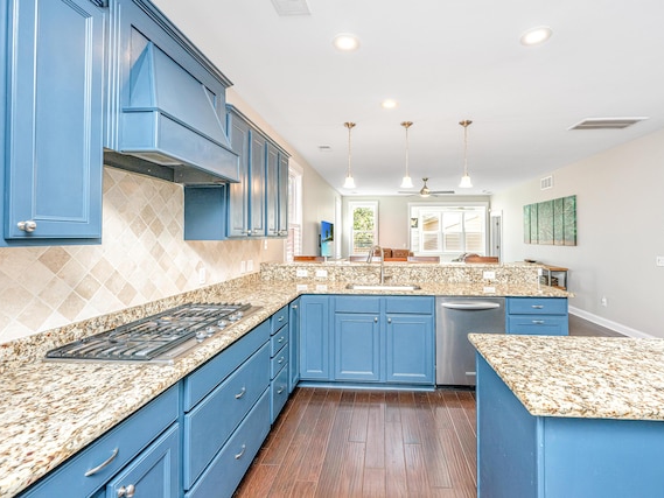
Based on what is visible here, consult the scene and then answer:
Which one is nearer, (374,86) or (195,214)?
(195,214)

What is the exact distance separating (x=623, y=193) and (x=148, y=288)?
19.6ft

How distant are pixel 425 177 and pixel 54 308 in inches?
282

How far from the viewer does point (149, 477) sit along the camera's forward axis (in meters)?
1.15

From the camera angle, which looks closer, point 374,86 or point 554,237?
point 374,86

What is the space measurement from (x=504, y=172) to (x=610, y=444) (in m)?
6.85

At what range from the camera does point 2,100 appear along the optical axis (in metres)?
0.92

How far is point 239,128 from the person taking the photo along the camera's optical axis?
248 centimetres

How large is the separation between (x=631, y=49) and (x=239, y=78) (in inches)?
111

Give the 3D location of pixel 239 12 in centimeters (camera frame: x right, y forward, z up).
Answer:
(-53, 204, 135)

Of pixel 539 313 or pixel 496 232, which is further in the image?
pixel 496 232

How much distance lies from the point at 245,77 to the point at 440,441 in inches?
120

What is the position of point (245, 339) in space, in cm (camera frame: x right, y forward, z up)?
(-47, 192, -49)

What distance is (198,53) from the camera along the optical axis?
184cm

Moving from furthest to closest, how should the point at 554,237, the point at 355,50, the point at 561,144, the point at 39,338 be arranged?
the point at 554,237 > the point at 561,144 > the point at 355,50 > the point at 39,338

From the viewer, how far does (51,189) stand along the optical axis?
3.45ft

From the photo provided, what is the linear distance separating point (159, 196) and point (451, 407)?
265 centimetres

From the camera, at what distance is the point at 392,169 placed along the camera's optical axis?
22.3 feet

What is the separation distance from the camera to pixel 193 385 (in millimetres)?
1384

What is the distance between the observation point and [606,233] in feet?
17.7

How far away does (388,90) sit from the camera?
3.11 meters

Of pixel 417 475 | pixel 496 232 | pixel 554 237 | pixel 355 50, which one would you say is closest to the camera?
pixel 417 475

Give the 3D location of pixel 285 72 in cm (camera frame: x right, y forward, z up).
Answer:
(-37, 278, 137)
